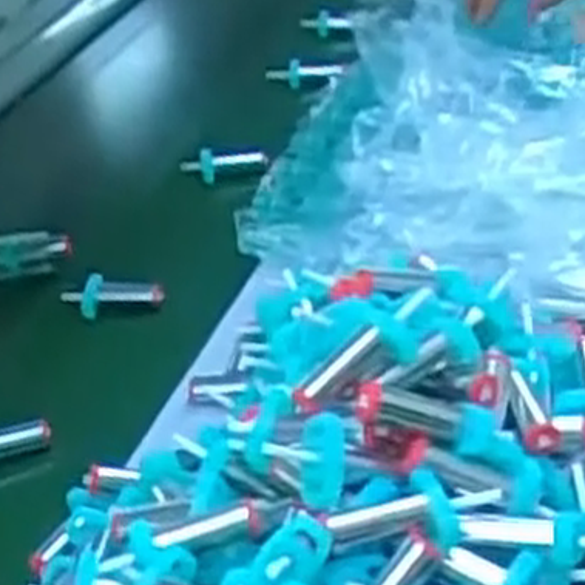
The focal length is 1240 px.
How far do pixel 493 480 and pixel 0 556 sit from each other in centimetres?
30.6

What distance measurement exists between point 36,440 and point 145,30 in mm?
1001

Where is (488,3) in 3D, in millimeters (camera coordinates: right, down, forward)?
(141, -208, 906)

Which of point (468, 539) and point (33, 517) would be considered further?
point (33, 517)

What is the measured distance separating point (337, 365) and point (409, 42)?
353 mm

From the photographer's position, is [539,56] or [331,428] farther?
[539,56]

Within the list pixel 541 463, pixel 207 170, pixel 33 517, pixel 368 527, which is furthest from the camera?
pixel 207 170

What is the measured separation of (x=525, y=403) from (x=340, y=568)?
0.342ft

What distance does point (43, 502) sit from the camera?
0.619 metres

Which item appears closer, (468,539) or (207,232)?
(468,539)

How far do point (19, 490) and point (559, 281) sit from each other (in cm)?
28.5

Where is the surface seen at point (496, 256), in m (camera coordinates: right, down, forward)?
(0.106, -0.018, 0.649)

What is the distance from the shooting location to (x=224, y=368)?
2.067 ft

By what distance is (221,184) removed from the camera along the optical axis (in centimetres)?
85.7

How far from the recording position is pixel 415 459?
0.436 meters

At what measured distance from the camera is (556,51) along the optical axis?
0.869m

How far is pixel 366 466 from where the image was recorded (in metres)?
0.425

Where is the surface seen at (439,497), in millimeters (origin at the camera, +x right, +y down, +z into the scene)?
(48, 68, 407)

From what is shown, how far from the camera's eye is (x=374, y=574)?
406mm

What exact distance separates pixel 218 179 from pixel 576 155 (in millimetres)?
303

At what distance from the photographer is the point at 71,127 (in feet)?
3.632

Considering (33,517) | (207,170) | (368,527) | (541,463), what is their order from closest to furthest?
(368,527)
(541,463)
(33,517)
(207,170)

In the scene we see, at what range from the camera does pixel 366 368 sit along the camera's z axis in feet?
1.482
